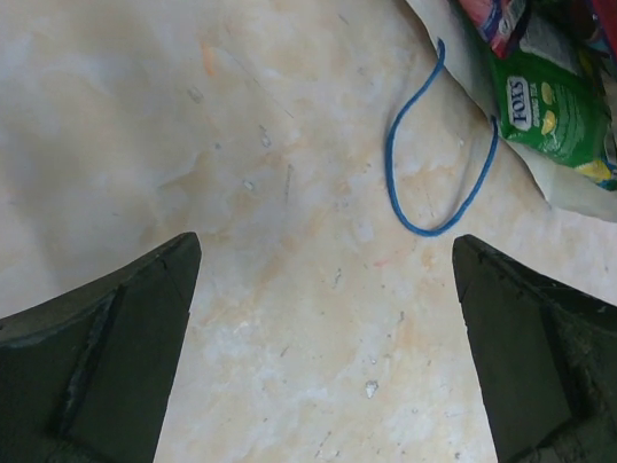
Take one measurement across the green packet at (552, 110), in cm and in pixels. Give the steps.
Actual size ≈ 11.8 cm
Opposite edges: (532, 14), (564, 166)
Size in the image = √((564 - 532)² + (166 - 14)²) = 155 px
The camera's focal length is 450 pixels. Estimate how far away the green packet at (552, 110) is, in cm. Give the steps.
Distance from the camera = focal length · actual size / size in the image = 450 · 11.8 / 155 = 34.3 cm
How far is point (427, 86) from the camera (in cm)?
27.4
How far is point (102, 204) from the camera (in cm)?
17.1
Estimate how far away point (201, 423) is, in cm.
18.5
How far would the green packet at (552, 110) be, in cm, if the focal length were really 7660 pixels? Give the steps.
Distance from the camera = focal length · actual size / size in the image = 7660 · 11.8 / 155 = 583.1 cm
